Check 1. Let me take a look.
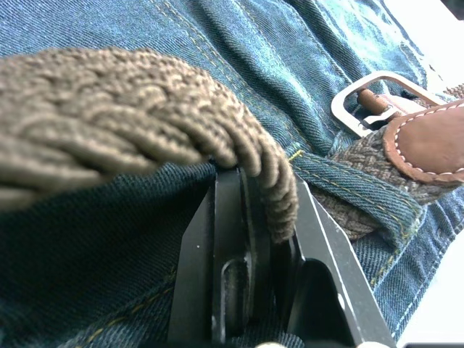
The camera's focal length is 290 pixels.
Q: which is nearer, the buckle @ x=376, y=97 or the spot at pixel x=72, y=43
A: the spot at pixel x=72, y=43
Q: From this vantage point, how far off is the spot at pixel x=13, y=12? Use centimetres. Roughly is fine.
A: 9 centimeters
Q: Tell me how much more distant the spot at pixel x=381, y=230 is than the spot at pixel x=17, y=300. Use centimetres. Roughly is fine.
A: 2 centimeters
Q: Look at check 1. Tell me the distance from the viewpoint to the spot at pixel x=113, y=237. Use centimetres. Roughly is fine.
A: 8 centimeters
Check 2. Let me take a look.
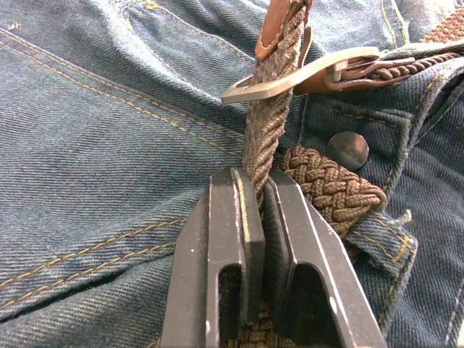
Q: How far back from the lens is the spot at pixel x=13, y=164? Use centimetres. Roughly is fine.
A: 10 centimeters
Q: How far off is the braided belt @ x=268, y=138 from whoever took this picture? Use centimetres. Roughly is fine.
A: 8 centimeters
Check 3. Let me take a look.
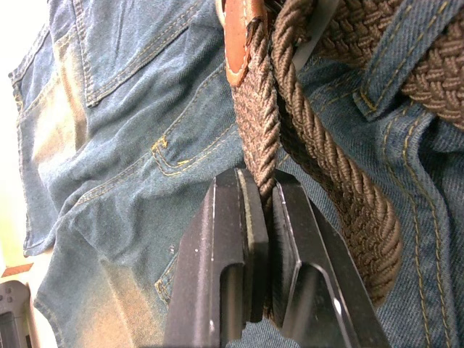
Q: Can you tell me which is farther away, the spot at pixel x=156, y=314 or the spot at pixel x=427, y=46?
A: the spot at pixel x=156, y=314
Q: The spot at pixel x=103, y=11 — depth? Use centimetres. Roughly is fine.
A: 28 centimeters
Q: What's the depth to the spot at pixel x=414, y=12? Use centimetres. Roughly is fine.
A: 8 centimeters
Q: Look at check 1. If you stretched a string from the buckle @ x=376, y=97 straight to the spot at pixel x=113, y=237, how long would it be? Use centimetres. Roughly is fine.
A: 12 centimeters
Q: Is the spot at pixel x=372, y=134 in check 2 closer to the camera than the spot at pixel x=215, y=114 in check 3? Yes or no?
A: yes
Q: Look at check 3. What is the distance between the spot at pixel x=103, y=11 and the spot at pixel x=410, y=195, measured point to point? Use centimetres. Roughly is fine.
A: 31 centimeters
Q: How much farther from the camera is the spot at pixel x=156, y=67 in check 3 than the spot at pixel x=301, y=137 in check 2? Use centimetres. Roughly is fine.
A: 10 centimeters
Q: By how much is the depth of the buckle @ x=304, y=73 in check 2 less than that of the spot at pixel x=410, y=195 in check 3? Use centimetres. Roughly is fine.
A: 3 centimeters
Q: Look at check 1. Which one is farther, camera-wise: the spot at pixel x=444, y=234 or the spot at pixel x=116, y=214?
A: the spot at pixel x=444, y=234
